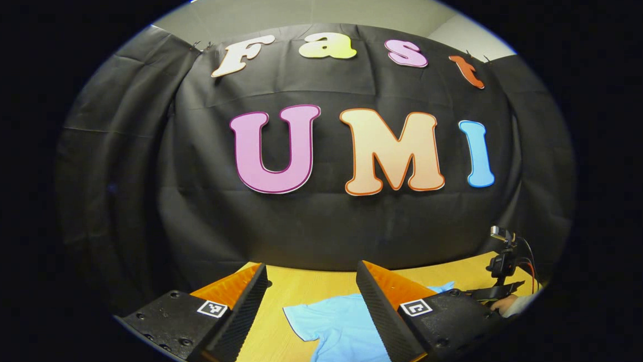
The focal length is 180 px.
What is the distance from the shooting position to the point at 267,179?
52.8 centimetres

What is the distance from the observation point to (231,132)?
543 millimetres

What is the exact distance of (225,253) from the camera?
55.6 cm

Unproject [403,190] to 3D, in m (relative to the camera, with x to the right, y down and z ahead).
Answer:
(0.250, 0.030, 0.497)

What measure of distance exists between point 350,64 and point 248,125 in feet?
1.492

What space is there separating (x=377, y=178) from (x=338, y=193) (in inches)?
4.93

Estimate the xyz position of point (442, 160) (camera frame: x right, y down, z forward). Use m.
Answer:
(0.400, -0.080, 0.484)

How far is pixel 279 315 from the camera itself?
0.994 ft

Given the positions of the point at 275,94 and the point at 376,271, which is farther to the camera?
the point at 275,94

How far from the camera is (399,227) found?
50.4cm

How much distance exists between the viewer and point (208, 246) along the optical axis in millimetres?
550

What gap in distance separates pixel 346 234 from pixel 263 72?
2.435 ft

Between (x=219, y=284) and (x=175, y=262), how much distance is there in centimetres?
82.3

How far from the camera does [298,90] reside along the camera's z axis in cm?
53.7

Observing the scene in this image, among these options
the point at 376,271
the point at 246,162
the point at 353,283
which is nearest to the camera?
the point at 376,271

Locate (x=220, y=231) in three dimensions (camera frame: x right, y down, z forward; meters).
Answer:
(-0.370, 0.208, 0.554)

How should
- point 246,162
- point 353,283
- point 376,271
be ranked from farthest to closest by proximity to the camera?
point 246,162, point 353,283, point 376,271

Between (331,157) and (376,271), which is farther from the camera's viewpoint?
(331,157)

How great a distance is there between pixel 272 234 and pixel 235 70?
0.786 meters

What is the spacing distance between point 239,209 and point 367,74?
0.702m

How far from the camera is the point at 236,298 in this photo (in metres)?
0.073

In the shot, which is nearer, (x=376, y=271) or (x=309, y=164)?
(x=376, y=271)

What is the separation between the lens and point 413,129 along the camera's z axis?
19.42 inches
